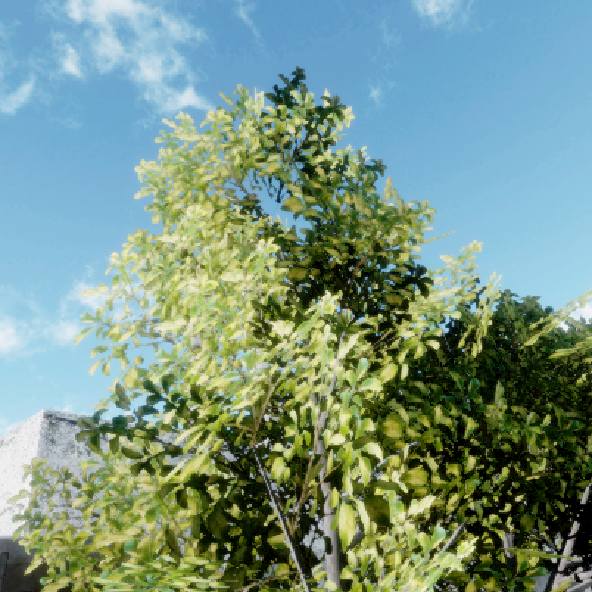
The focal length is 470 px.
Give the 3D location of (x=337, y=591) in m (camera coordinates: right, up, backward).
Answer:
(0.24, -1.59, -2.50)

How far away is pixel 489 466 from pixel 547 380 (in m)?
2.00

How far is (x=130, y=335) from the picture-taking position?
167 inches

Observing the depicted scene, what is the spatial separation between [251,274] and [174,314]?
2.63ft

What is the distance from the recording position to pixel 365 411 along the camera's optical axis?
5612 mm

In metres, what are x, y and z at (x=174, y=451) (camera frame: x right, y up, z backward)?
(-0.64, -0.84, -2.62)

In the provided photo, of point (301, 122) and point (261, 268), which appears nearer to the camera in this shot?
point (261, 268)

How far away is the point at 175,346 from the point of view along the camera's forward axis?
13.2ft

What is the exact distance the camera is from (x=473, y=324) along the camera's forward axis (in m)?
6.84

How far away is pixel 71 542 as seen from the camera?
3.99m

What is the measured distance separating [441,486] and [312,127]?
4.50m

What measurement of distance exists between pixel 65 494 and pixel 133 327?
6.84ft

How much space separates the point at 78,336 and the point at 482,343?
17.3 feet

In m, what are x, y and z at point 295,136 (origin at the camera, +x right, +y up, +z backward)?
(0.02, 2.05, -6.08)

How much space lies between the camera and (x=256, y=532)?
3.12 m

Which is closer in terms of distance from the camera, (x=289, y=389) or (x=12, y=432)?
(x=289, y=389)

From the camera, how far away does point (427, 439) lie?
450cm

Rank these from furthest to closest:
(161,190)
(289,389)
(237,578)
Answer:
(161,190) > (237,578) > (289,389)

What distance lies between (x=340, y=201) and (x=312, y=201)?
1.13ft

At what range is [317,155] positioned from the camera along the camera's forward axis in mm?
6030

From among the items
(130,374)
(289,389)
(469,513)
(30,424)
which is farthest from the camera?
(30,424)

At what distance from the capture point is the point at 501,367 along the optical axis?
571cm

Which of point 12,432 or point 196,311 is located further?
point 12,432
